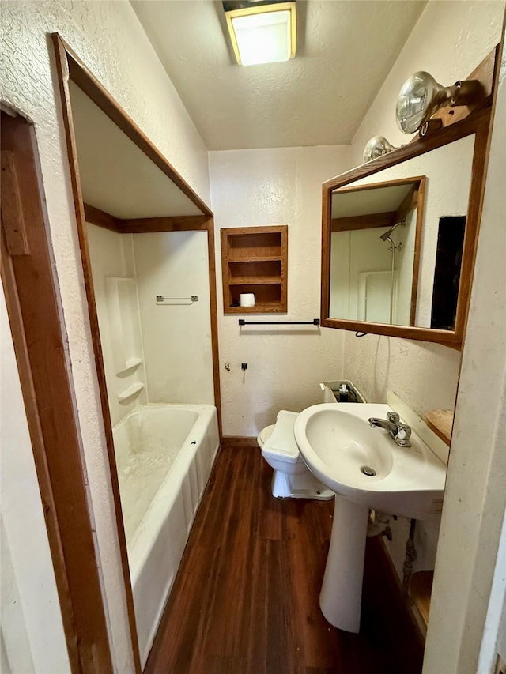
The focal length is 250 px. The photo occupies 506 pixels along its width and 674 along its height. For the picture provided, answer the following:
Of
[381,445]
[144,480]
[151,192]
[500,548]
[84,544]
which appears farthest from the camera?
[144,480]

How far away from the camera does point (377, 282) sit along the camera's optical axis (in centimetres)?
124

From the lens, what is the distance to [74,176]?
0.62 metres

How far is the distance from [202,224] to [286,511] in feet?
7.22

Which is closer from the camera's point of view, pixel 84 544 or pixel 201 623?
pixel 84 544

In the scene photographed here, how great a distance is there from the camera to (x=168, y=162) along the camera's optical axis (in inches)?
46.9

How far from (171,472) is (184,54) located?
2.12 metres

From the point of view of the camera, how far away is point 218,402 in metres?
2.32

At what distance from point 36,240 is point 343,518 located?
1.36 metres

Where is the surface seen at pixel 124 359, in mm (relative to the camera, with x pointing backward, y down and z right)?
(-2102, 191, -1071)

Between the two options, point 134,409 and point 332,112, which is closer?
point 332,112

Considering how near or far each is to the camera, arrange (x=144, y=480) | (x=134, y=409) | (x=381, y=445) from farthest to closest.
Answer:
(x=134, y=409)
(x=144, y=480)
(x=381, y=445)

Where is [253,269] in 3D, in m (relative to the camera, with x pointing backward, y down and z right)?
(-2.23, -0.59, 0.00)

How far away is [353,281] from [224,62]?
4.01 feet

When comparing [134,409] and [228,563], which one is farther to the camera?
[134,409]

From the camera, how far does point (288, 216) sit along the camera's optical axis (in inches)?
80.5

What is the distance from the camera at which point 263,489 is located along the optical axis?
72.8 inches

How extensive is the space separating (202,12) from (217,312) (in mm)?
1613

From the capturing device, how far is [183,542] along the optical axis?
141 centimetres

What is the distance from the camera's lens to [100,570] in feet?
2.32

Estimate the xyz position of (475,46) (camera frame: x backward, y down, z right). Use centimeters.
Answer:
(-76, -88, 67)

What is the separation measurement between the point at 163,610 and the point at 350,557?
88cm

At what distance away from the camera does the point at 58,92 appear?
1.87ft
